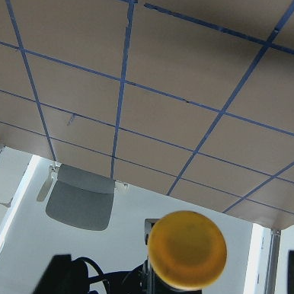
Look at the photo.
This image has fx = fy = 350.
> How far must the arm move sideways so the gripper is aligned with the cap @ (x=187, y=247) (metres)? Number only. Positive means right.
+0.007
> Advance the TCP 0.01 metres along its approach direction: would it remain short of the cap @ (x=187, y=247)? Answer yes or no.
yes
